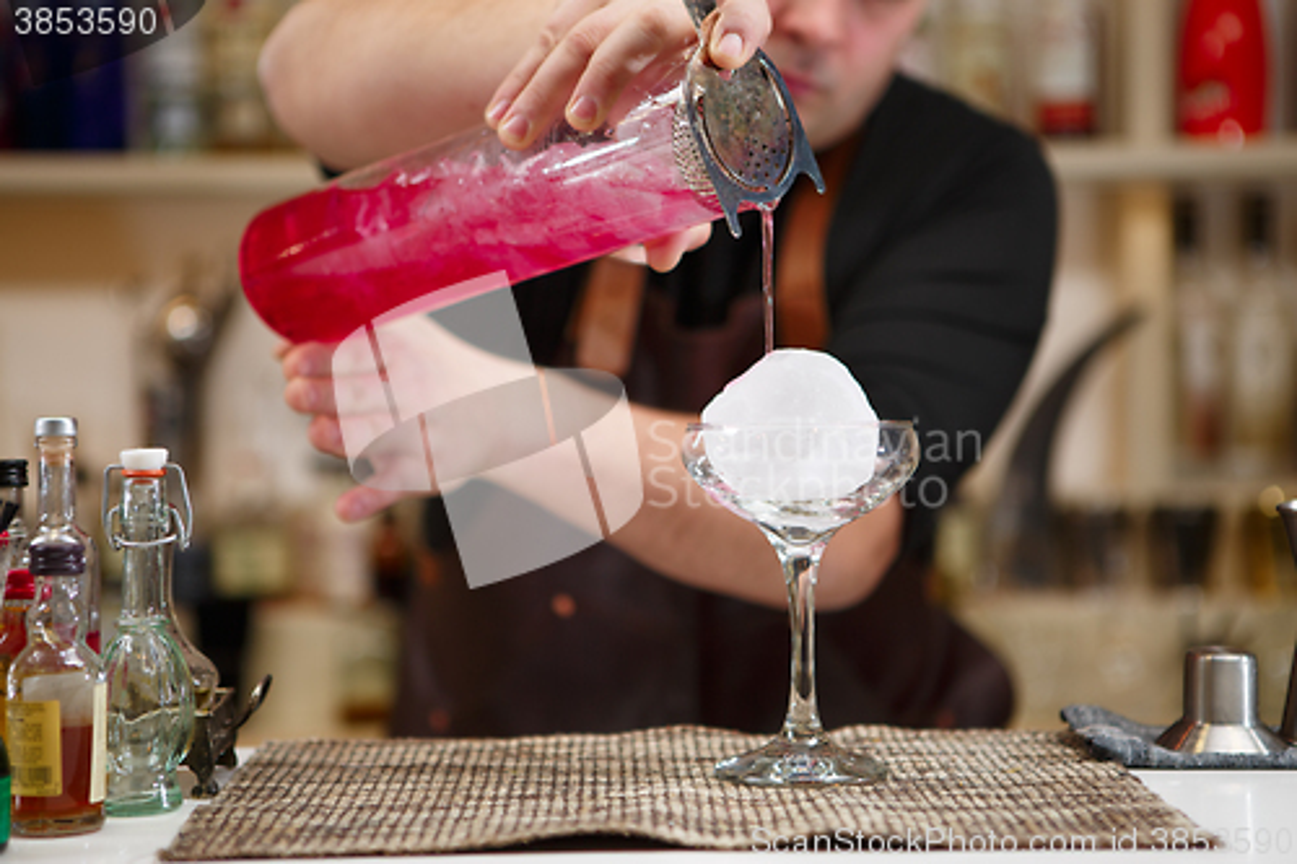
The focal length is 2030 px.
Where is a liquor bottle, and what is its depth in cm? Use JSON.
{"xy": [146, 647], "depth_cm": 84.1}
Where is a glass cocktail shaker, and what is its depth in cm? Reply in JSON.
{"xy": [525, 201], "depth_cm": 93.7}
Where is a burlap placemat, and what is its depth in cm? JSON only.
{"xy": [670, 797], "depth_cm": 83.6}
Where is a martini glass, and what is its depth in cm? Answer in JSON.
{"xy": [800, 533], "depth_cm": 88.0}
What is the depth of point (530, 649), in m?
1.36
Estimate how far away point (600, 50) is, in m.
0.90
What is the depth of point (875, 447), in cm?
85.6
